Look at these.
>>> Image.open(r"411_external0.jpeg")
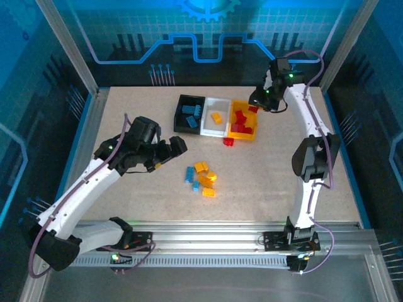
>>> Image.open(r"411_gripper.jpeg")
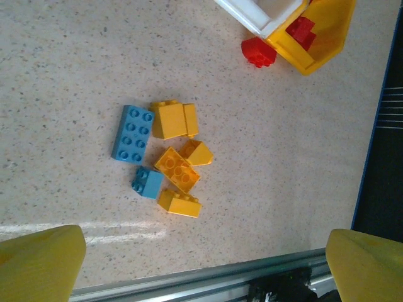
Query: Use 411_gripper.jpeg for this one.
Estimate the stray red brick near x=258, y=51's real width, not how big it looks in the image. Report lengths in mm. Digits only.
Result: 37
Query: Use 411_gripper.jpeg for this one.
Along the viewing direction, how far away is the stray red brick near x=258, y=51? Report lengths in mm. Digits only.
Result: 352
